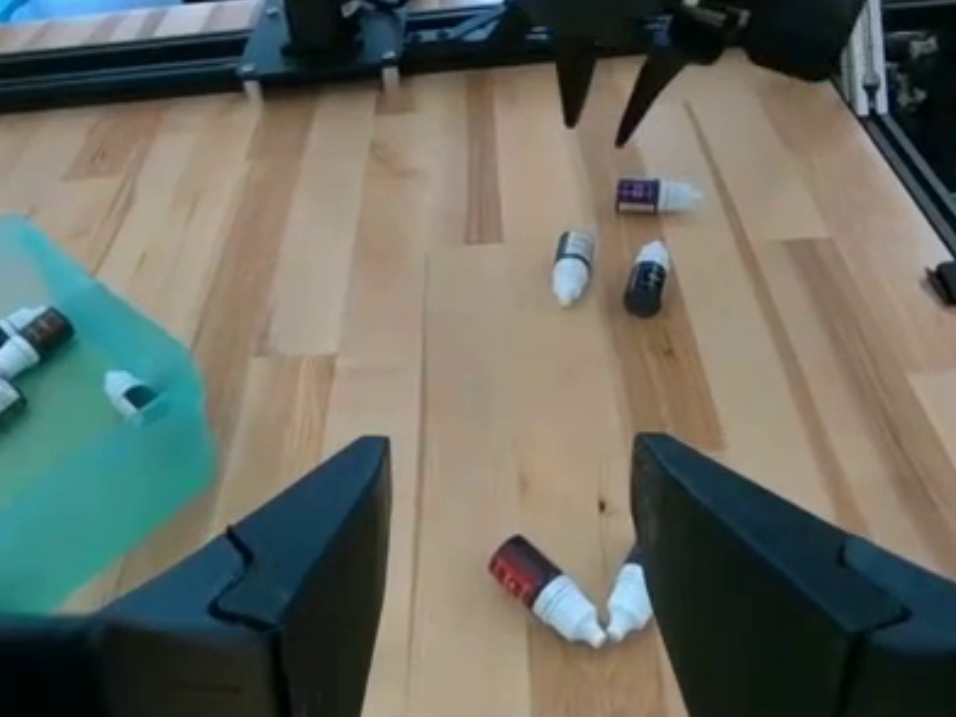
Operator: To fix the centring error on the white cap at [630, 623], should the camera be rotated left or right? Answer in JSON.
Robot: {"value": "right"}
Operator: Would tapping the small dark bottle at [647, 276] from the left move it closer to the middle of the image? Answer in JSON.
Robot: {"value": "no"}
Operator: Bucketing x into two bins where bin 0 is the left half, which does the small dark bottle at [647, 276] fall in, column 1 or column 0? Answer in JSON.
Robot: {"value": "column 1"}
